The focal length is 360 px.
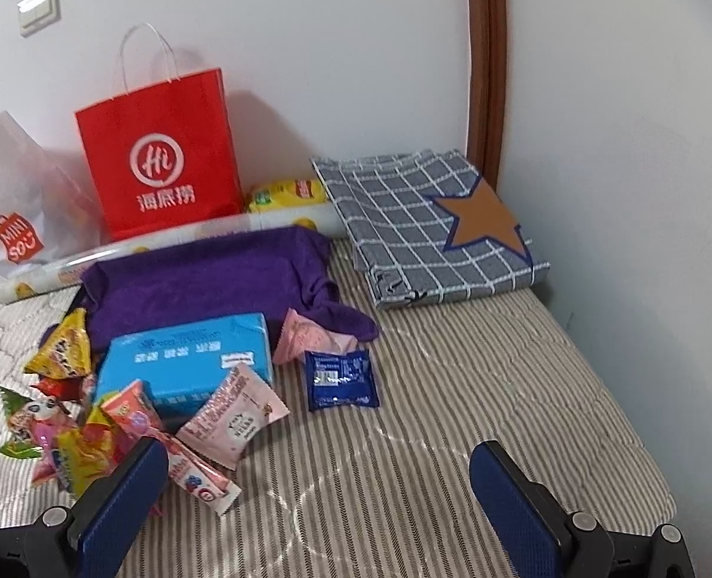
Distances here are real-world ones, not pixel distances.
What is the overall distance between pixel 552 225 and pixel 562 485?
438mm

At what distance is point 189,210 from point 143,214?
8.0 cm

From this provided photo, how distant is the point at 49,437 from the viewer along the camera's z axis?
187mm

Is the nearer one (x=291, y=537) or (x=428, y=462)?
(x=291, y=537)

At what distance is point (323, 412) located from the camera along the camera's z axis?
30.0cm

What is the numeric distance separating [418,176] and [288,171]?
235 mm

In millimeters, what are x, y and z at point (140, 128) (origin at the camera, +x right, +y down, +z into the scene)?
(-298, -244, 419)

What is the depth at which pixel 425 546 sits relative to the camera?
0.672 feet

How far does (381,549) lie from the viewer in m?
0.20

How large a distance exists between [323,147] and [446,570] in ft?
2.11

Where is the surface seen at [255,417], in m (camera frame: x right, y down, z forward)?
(-0.074, 0.094, 0.247)

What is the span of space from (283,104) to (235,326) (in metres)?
0.45

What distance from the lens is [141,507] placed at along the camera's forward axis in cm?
7.3

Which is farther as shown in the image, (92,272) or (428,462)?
(92,272)

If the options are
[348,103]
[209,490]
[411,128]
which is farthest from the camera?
[411,128]

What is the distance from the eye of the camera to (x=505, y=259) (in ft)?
1.50

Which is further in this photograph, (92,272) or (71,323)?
(92,272)

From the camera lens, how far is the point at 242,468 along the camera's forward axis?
24.8cm

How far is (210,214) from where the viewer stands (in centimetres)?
52.5

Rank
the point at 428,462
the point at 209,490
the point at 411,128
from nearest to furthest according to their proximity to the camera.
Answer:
the point at 209,490, the point at 428,462, the point at 411,128

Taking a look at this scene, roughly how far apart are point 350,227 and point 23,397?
16.72 inches

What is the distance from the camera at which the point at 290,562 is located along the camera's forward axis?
0.630ft

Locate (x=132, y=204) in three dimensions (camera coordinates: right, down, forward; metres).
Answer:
(-0.344, -0.145, 0.483)
